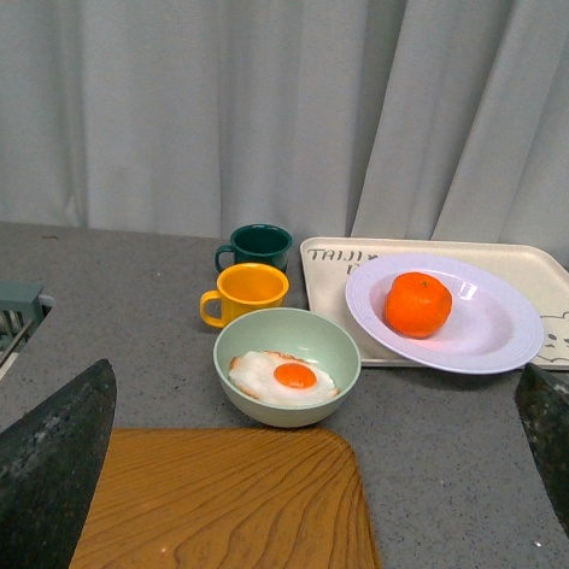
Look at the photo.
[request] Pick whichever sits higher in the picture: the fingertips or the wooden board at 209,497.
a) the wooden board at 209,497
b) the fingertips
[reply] b) the fingertips
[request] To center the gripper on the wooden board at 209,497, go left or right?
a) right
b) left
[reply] b) left
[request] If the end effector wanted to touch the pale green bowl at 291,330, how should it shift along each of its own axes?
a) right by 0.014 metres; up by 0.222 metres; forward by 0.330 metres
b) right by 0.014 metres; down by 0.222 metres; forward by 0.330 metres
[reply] b) right by 0.014 metres; down by 0.222 metres; forward by 0.330 metres
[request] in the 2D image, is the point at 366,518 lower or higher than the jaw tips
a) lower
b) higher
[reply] a) lower
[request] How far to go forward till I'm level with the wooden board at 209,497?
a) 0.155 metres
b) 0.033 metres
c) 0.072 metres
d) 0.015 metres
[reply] a) 0.155 metres
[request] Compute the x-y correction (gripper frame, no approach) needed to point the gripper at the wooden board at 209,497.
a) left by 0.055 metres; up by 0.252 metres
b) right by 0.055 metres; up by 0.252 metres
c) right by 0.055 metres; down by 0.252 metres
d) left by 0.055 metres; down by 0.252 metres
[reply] d) left by 0.055 metres; down by 0.252 metres
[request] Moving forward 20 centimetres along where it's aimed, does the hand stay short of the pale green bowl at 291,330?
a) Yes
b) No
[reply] a) Yes
